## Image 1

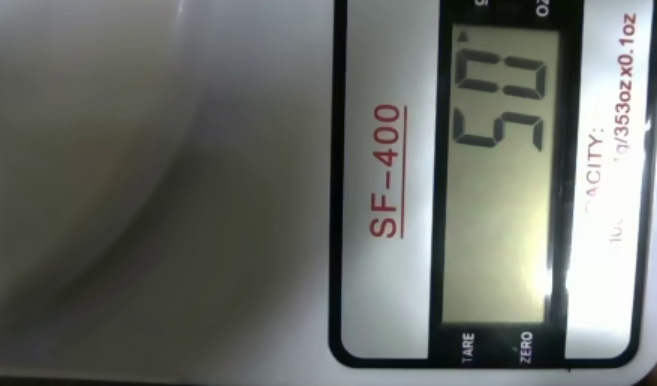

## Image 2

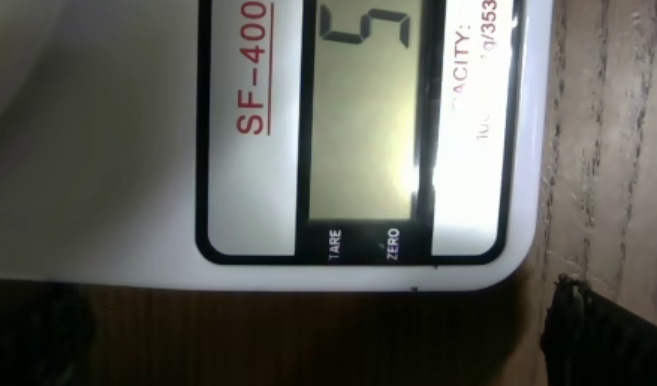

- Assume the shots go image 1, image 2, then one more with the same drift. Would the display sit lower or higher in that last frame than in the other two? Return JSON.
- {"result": "higher"}
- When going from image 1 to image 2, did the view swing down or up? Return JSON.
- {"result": "down"}
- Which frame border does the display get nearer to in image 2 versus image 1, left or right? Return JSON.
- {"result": "left"}
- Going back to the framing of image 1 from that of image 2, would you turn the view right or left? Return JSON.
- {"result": "left"}
